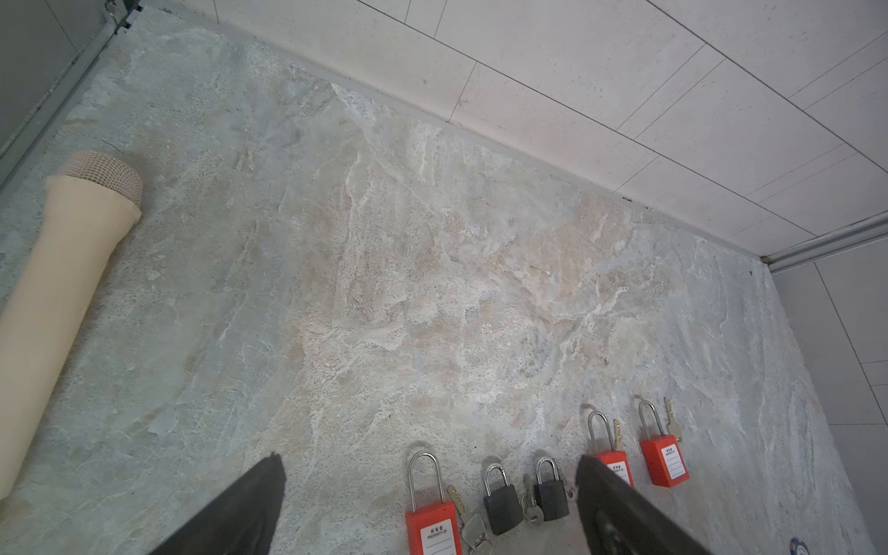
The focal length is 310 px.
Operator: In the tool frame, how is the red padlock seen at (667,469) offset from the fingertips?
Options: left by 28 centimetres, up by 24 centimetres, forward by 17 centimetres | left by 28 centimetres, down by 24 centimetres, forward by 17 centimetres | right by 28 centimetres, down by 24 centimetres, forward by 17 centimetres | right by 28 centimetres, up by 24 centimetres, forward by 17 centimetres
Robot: right by 28 centimetres, down by 24 centimetres, forward by 17 centimetres
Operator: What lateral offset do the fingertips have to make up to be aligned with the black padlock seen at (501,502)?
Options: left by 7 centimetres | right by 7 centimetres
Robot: right by 7 centimetres
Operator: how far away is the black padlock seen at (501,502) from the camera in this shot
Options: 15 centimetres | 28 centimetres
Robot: 28 centimetres
